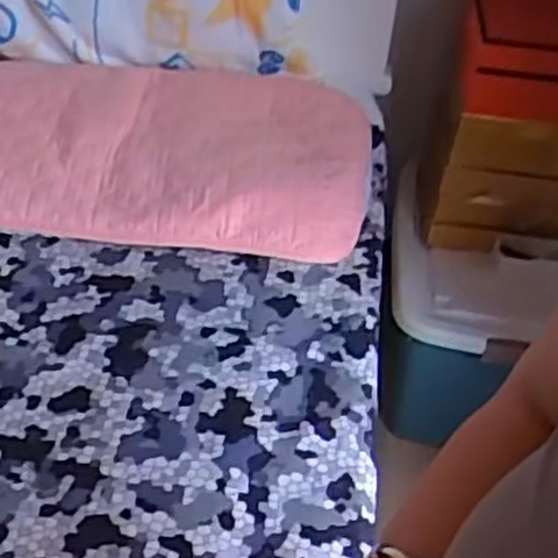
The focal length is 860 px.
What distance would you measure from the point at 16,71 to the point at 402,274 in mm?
808

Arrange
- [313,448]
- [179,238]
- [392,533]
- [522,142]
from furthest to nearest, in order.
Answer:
1. [522,142]
2. [179,238]
3. [313,448]
4. [392,533]

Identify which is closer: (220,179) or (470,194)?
(220,179)

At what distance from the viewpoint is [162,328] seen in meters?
1.071

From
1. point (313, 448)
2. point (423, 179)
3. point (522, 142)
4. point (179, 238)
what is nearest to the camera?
point (313, 448)

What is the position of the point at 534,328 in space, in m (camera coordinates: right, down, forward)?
(0.443, 0.089, 1.542)

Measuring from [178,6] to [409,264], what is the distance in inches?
25.22

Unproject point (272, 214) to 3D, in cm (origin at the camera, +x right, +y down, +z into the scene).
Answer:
(-1.0, -8.9, 122.2)

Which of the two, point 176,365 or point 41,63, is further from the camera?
point 41,63

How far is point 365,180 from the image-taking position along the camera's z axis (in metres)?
1.335

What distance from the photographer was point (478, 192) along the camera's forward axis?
164.5 centimetres

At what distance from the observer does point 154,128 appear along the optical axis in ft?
4.403

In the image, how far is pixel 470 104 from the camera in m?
1.486

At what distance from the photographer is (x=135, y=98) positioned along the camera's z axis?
140.6 centimetres

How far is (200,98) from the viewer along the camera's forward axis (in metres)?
1.437

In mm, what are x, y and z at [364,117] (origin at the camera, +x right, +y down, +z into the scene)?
(151, -287, 1593)

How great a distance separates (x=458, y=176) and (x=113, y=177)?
65.8 cm

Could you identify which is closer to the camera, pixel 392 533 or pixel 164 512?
pixel 392 533

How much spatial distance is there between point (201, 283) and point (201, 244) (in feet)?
0.227

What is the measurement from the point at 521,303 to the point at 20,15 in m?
1.053

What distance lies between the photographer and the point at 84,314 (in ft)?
3.586

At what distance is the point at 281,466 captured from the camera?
926 mm

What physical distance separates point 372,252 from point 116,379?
17.76 inches
